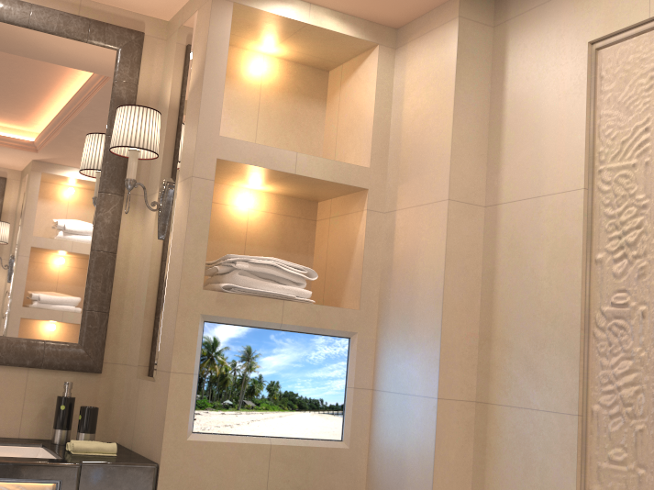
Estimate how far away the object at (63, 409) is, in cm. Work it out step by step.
Edge pixels: (68, 381), (60, 445)
Real size ≈ 22.3 cm
Size in the image = √((68 - 60)² + (445 - 381)²) = 64 px
Focal length ≈ 810 px
Distance = focal length × real size / size in the image = 810 × 22.3 / 64 = 282.2 cm
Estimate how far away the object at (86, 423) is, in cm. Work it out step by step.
Edge pixels: (89, 406), (85, 440)
Real size ≈ 11.7 cm
Size in the image = √((89 - 85)² + (440 - 406)²) = 34 px
Distance = focal length × real size / size in the image = 810 × 11.7 / 34 = 278.7 cm
